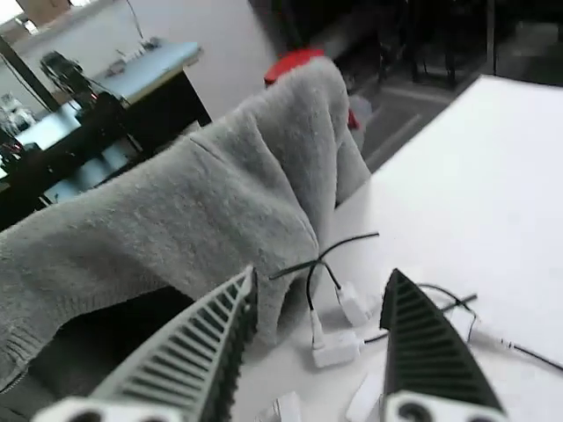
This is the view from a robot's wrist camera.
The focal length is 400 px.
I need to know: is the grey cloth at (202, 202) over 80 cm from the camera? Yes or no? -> No
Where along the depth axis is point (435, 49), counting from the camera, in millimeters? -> About 2009 mm
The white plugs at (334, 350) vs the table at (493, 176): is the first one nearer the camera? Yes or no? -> Yes
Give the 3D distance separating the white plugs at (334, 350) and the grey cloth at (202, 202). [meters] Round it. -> About 0.21 m
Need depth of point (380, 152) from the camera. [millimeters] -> About 1678 mm
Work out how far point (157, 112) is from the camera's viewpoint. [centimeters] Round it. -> About 143 cm
